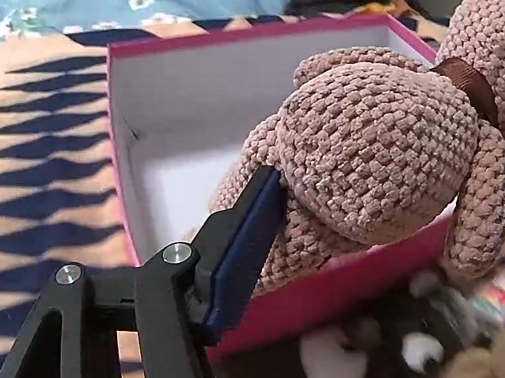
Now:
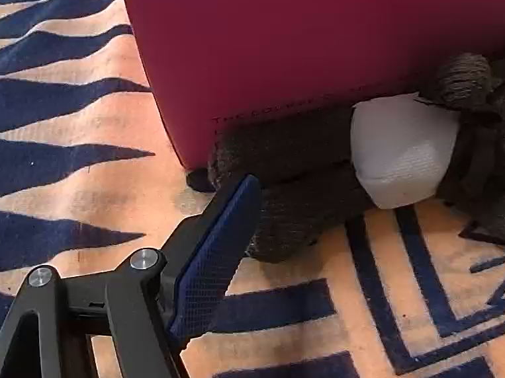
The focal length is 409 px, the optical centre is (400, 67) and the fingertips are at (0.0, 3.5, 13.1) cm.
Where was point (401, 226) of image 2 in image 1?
out of view
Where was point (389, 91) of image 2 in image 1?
[322, 324]
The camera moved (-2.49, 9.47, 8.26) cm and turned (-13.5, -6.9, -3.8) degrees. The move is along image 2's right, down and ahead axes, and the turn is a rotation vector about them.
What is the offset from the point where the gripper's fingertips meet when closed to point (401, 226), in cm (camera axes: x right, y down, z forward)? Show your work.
Match in image 1: out of view, so can't triangulate
Depth ≈ 16.1 cm
Right of the camera ≈ 0.0 cm
Down from the camera ≈ 6.6 cm
From the fingertips = (right, down, depth) - fingertips = (0.0, 6.6, 16.1) - (0.0, 3.5, 13.1) = (0.0, 3.1, 3.0) cm
Is that point where the fingertips would close? no
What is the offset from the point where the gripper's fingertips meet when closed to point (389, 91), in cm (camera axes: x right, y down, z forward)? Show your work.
Match in image 1: (322, 324)
Lens distortion: too large to triangulate
Depth ≈ 17.6 cm
Right of the camera = (x - centre x) × depth / focal length = (389 - 400) × 17.6 / 409 = -0.5 cm
Down from the camera = (y - centre y) × depth / focal length = (91 - 67) × 17.6 / 409 = 1.0 cm
From the fingertips = (right, down, depth) - fingertips = (-0.5, 1.0, 17.6) - (0.0, 3.5, 13.1) = (-0.5, -2.5, 4.5) cm
Is that point where the fingertips would close? no
